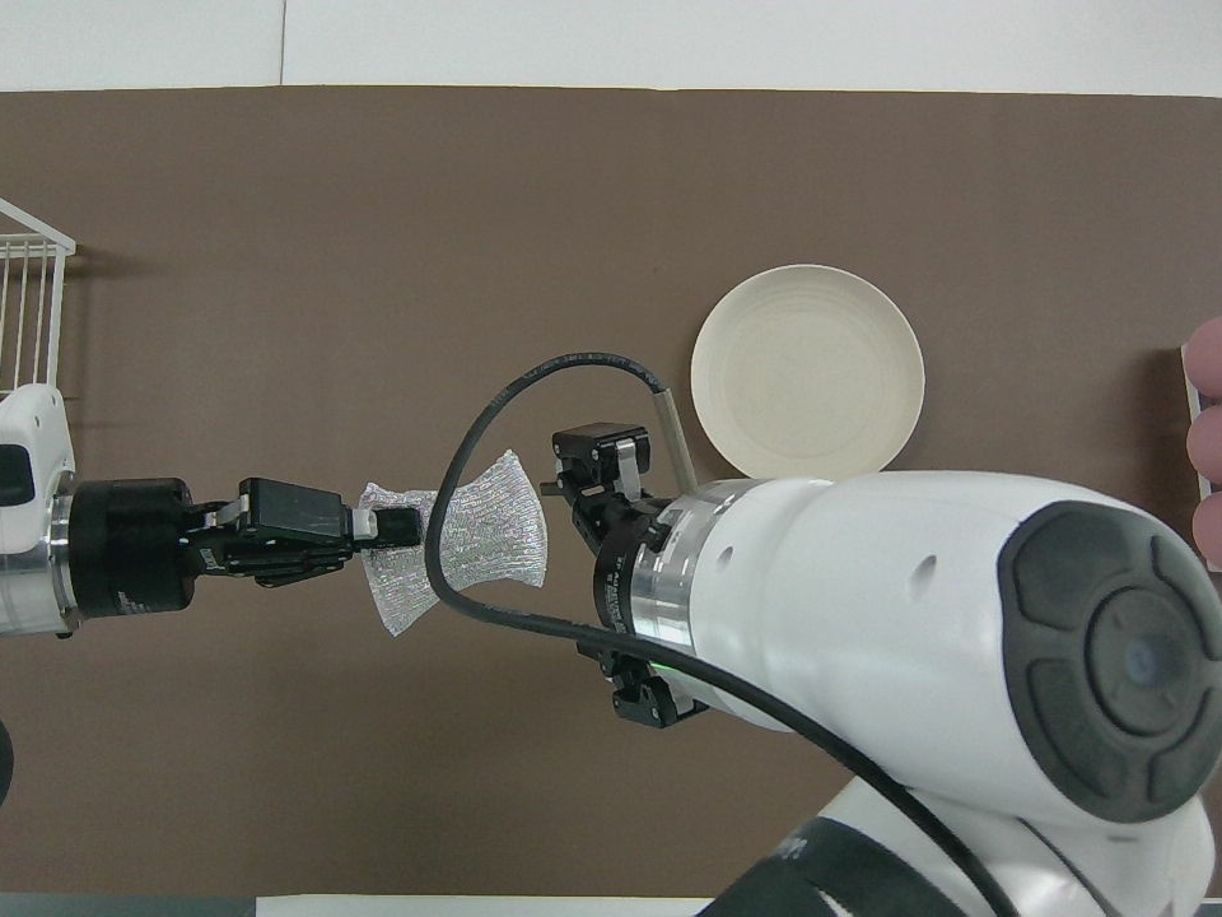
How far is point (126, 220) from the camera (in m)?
0.88
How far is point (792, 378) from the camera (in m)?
0.86
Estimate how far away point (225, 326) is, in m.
0.88
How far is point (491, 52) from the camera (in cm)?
91.0
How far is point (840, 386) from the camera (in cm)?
85.6
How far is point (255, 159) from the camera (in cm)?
88.6
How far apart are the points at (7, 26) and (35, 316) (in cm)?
32.7
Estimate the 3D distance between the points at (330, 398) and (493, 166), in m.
0.28
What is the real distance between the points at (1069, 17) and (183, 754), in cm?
113.1
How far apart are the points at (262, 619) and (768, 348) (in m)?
0.55
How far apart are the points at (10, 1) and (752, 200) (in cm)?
80.0
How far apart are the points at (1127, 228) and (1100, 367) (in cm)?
14.3
